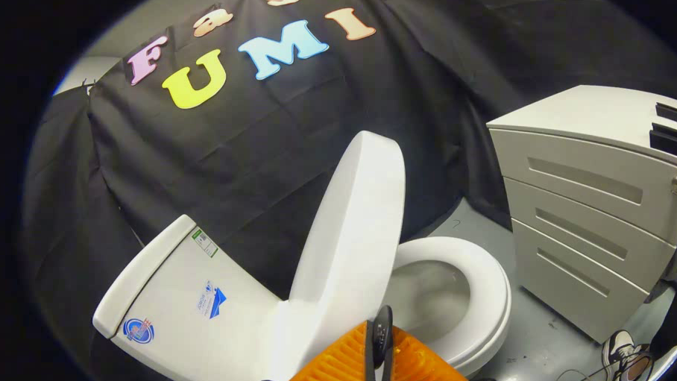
<question>Give a pixel on the tank, and its distance along the optical axis in centimeters.</question>
<answer>185,303, 26.9 cm</answer>
<question>What's the depth to the surface at 520,106?</question>
<answer>About 72.0 cm.</answer>
<question>Where in the image can you see the seat?</question>
<answer>483,295</answer>
<question>between the drawer cabinet located at 591,228 and the surface at 417,218 which is further from camera</question>
<answer>The surface at 417,218.</answer>
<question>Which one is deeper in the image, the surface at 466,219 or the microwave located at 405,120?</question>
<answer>Microwave not found.</answer>
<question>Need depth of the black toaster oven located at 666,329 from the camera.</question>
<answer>Black toaster oven not found.</answer>
